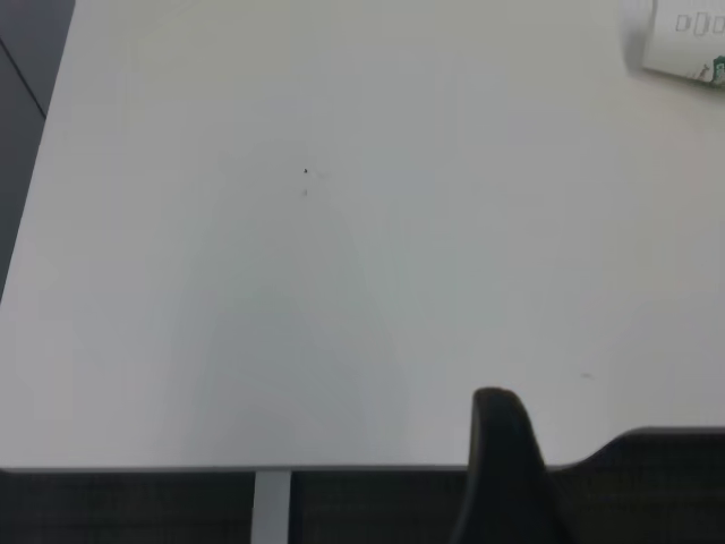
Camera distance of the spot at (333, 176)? 56.3cm
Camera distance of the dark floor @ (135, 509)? 129.2cm
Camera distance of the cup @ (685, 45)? 56.0cm
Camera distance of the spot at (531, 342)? 50.3cm
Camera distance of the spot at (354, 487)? 130.6cm
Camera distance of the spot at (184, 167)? 56.6cm
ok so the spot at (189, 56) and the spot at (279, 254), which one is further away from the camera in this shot The spot at (189, 56)
